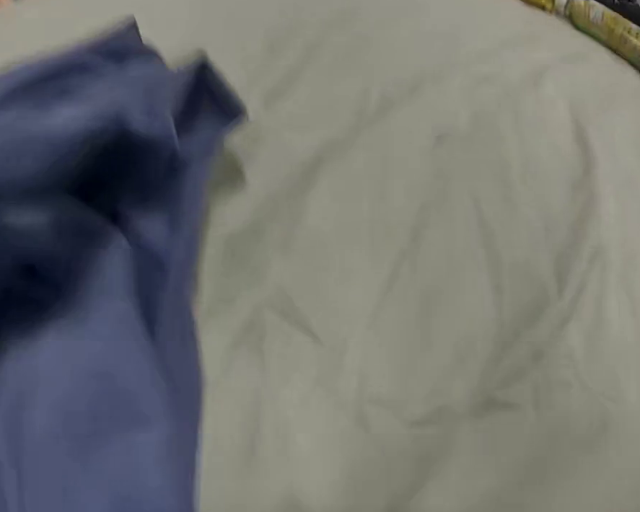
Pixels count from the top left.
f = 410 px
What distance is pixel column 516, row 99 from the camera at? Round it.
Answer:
24cm
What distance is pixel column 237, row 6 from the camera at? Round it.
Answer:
32cm
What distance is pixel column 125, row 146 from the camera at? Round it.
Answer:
21cm
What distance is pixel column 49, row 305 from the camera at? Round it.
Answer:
16cm
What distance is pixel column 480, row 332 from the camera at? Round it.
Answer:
13cm
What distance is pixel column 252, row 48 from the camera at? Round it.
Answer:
25cm
